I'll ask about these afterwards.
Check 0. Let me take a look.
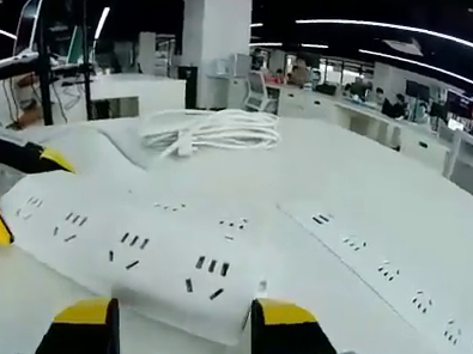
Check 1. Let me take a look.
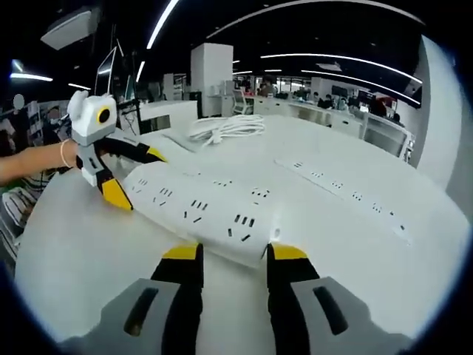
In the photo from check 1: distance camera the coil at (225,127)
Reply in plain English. Looks like 374 mm.
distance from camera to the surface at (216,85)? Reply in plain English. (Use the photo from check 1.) Depth: 3923 mm.
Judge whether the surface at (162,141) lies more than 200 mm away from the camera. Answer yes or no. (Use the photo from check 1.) Yes.
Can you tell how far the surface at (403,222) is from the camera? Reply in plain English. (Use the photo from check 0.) 250 mm, roughly.
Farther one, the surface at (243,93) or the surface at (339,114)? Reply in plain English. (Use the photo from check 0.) Probably the surface at (243,93).
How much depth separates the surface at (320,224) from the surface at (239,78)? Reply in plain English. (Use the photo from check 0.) Depth difference is 3345 mm.
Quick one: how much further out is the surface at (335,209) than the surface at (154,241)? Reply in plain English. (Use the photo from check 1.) The surface at (335,209) is 40 mm farther back.
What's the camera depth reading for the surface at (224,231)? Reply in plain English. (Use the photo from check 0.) Somewhere near 141 mm.
